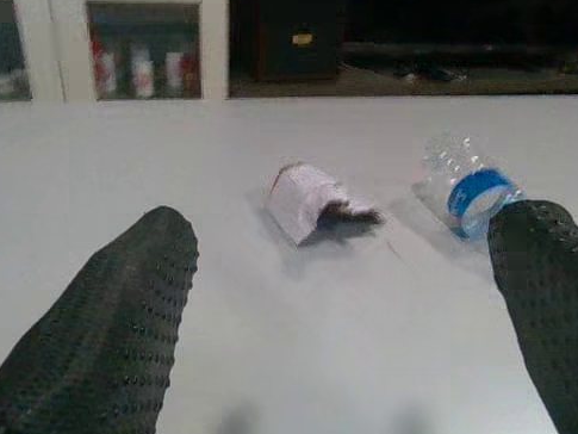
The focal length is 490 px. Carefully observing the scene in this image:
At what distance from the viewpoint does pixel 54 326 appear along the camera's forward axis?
2.58 inches

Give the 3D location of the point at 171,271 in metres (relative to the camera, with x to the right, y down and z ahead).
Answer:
(-0.022, 0.010, 0.089)

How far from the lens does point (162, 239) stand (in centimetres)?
8.8

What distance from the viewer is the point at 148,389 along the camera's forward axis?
0.08m

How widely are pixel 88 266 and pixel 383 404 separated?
0.610 ft

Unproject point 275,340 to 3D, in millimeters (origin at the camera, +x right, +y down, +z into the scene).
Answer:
(-7, 65, 258)

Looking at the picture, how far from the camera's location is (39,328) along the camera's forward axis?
0.217 feet

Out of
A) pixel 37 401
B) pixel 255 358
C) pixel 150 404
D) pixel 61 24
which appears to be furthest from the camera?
pixel 61 24

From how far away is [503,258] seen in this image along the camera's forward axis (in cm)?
9.4

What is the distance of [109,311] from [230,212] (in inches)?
12.08

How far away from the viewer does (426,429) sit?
21.8 centimetres

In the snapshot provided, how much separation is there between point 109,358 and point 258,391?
6.95 inches

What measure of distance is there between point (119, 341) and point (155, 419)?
0.069 feet

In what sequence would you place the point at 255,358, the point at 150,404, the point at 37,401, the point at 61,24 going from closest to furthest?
the point at 37,401 → the point at 150,404 → the point at 255,358 → the point at 61,24

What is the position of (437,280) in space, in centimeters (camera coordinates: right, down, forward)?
(9.8, 4.2, 31.9)

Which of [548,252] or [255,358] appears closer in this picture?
[548,252]

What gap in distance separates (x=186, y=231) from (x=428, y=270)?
25.8cm

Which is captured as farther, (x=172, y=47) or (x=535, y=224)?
(x=172, y=47)

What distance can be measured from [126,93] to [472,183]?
2.790 ft

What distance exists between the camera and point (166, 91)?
1031mm

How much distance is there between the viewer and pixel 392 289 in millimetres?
308

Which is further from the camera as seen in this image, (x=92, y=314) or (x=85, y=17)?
(x=85, y=17)

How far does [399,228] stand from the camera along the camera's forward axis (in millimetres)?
372
